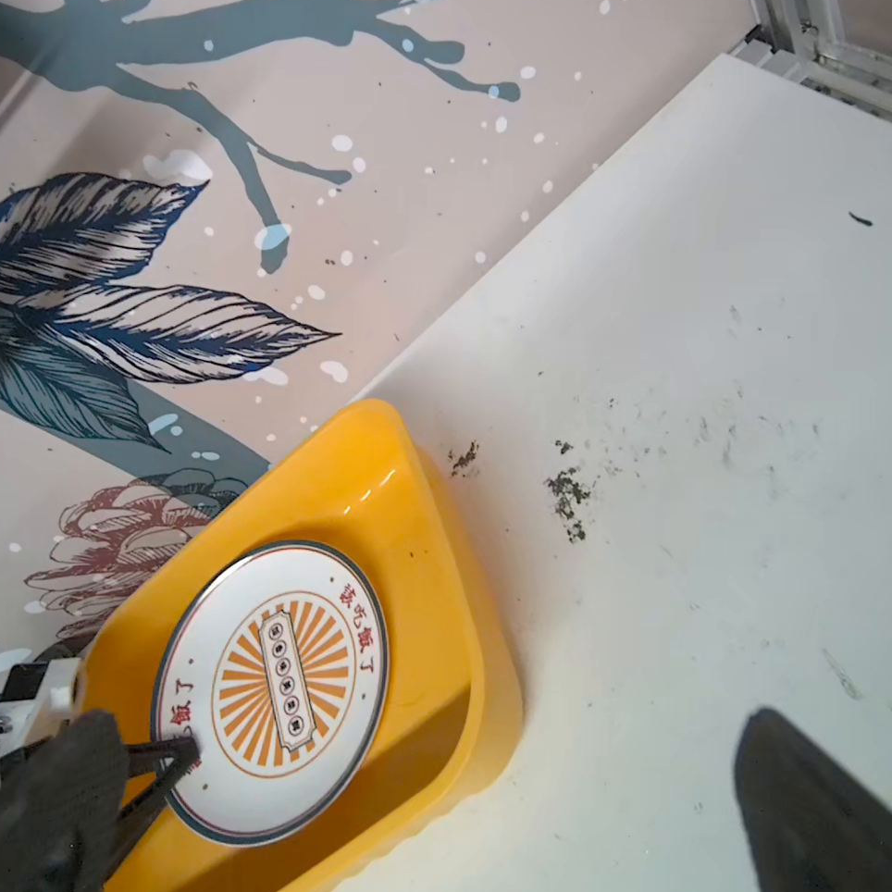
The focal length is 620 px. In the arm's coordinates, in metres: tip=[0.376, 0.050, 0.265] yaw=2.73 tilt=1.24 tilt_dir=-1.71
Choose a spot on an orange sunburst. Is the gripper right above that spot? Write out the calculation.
Orange sunburst: pixel (281, 690)
Where the gripper would land: (808, 844)
Error right in the image ~ -0.303 m
Error up in the image ~ 0.099 m
Image right, in the arm's axes = (cos(yaw), sin(yaw)) = (cos(2.73), sin(2.73)) = (-0.916, 0.400)
Image up, in the arm's axes = (-sin(yaw), cos(yaw)) = (-0.400, -0.916)
Move = error right * image right + error up * image up = -0.303 * (-0.916, 0.400) + 0.099 * (-0.400, -0.916) = (0.238, -0.212) m
New position = tip + move = (0.376, 0.050) + (0.238, -0.212) = (0.614, -0.162) m
Length of the move = sqrt(0.238**2 + (-0.212)**2) = 0.319 m
Lined up (within 0.02 m)? 0.319 >= 0.02, so no
